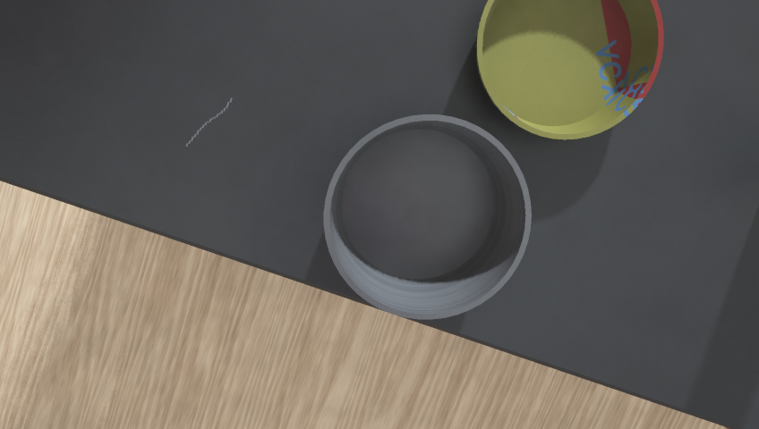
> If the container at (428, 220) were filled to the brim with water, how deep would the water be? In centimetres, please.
2.9
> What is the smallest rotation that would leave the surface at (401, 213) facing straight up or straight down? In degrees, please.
0
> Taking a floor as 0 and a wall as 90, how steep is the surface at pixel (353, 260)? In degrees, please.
84
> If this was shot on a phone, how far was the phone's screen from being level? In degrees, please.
9
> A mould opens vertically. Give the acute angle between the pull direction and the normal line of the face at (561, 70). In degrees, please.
0
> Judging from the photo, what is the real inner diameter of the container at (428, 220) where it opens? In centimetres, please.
5.8
